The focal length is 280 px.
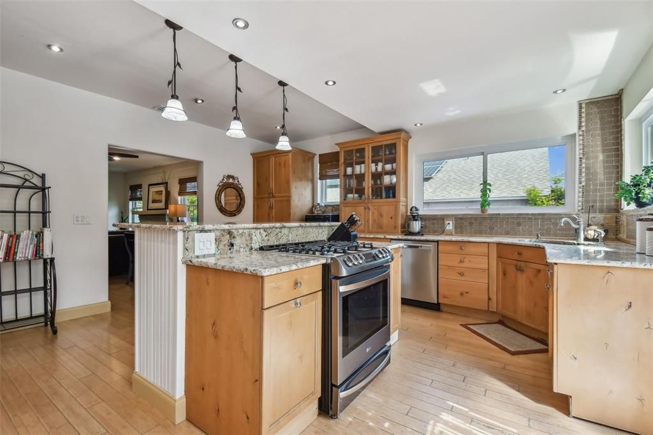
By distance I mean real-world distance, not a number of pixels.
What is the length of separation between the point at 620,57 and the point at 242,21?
115 inches

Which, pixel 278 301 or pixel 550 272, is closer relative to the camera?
pixel 278 301

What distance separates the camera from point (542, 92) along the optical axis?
2.93m

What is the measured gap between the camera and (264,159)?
5.20 metres

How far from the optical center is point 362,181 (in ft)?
14.6

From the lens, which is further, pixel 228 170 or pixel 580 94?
pixel 228 170

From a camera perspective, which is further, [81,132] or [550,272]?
[81,132]

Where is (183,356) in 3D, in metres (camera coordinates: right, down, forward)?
(-0.79, 0.76, 1.56)

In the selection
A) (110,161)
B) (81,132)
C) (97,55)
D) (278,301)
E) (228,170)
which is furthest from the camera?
(110,161)

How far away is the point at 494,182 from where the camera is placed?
12.4 feet

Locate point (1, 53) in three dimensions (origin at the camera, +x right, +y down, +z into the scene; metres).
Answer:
(-2.94, -1.49, 2.57)

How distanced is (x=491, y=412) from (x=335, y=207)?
12.4ft

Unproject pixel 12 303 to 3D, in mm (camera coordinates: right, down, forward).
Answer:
(-3213, 884, 2896)

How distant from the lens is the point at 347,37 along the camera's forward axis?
2021 millimetres

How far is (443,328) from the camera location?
292 centimetres

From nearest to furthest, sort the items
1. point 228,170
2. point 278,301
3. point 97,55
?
point 278,301, point 97,55, point 228,170

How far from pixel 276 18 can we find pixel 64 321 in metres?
3.74

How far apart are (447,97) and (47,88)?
4.33 metres

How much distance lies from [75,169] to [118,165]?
4970 mm

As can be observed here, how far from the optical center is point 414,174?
4.29 m

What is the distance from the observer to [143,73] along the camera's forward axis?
2879 mm

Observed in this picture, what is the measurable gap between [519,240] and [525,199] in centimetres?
90

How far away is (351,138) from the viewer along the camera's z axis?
4.89 meters
